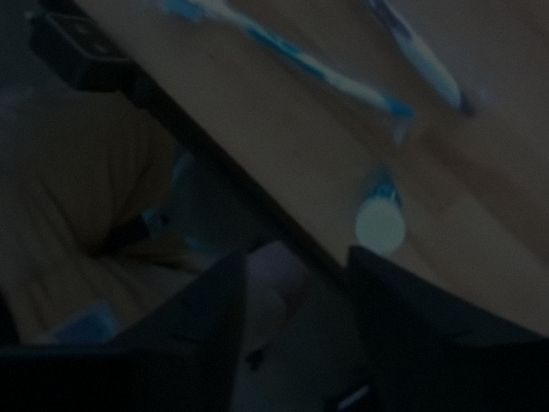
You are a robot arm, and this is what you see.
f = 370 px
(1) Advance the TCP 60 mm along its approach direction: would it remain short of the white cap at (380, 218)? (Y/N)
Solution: Y.
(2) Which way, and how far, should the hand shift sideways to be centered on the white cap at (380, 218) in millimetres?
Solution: Right by 45 mm.
